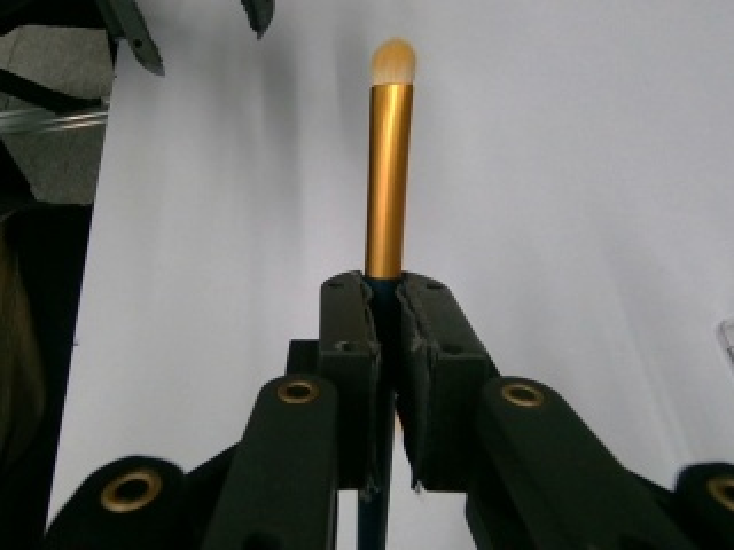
the brush at (391, 147) depth (from camera) (centimetres): 9.2
the spot at pixel (386, 115) depth (from camera) (centimetres): 9.0
the spot at pixel (274, 496) depth (from camera) (centimetres): 5.1
the spot at pixel (225, 461) depth (from camera) (centimetres): 6.5
the spot at pixel (372, 331) depth (from camera) (centimetres): 8.3
the spot at pixel (505, 232) depth (from camera) (centimetres): 26.8
the spot at pixel (698, 83) camera depth (centimetres): 30.7
